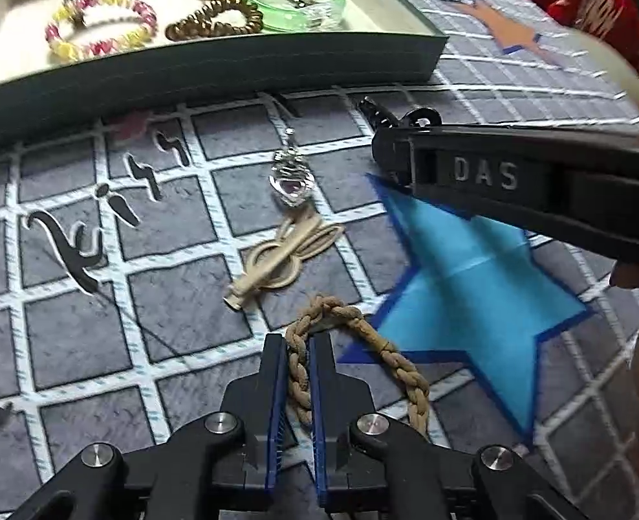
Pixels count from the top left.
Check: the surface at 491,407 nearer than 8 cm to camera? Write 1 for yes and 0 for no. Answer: 0
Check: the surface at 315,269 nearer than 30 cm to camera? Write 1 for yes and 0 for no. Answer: 1
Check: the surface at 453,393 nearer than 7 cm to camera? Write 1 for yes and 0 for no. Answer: 0
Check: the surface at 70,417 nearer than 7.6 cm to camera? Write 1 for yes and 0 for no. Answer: 0
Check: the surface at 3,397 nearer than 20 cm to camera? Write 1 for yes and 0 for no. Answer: 1
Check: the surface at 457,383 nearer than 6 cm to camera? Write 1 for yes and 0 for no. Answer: 0
